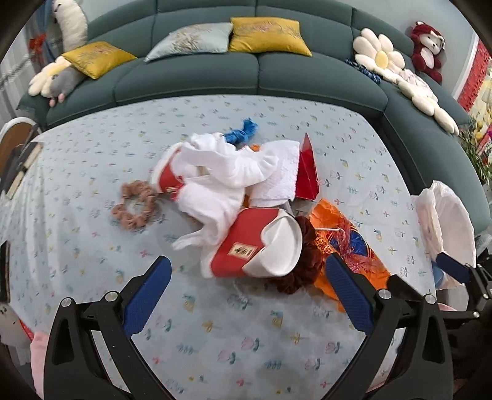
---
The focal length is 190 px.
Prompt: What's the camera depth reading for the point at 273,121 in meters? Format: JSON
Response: {"estimate_m": 0.354}

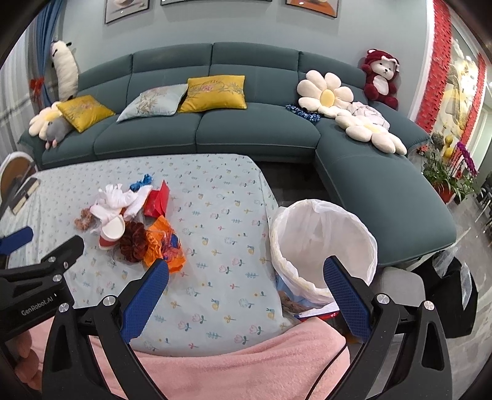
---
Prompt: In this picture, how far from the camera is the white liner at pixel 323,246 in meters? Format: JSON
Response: {"estimate_m": 0.518}

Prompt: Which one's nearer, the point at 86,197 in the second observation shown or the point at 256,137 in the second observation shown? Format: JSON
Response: {"estimate": "point at 86,197 in the second observation shown"}

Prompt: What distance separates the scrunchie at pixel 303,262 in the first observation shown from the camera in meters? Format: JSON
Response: {"estimate_m": 0.184}

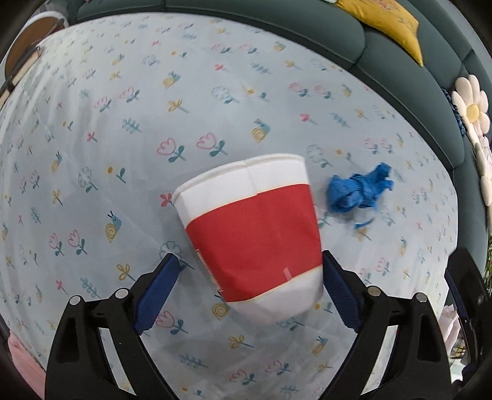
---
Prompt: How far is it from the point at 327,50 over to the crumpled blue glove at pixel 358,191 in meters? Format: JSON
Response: {"estimate_m": 0.549}

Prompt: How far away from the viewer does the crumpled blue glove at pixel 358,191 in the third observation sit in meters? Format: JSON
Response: {"estimate_m": 0.130}

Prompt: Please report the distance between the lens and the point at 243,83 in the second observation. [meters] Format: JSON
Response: {"estimate_m": 1.192}

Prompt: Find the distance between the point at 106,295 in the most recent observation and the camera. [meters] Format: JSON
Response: {"estimate_m": 0.100}

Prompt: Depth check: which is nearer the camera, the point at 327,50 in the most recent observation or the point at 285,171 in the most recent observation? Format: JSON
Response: {"estimate": "point at 285,171 in the most recent observation"}

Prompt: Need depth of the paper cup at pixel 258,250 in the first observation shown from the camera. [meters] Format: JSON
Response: {"estimate_m": 0.143}

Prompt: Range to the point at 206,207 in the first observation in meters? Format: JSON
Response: {"estimate_m": 0.170}

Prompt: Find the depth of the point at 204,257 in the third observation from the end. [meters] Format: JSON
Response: {"estimate_m": 0.181}

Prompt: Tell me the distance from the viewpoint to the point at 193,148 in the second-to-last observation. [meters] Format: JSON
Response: {"estimate_m": 0.984}

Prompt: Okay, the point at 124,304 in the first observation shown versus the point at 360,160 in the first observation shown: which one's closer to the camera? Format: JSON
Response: {"estimate": "point at 124,304 in the first observation shown"}

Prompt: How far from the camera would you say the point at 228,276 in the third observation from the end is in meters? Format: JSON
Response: {"estimate_m": 0.169}

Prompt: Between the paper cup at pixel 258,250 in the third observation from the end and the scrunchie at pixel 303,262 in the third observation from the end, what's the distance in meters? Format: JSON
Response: {"estimate_m": 0.069}

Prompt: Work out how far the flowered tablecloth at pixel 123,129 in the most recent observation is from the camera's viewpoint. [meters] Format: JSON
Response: {"estimate_m": 0.125}

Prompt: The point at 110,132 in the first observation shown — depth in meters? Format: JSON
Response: {"estimate_m": 0.331}

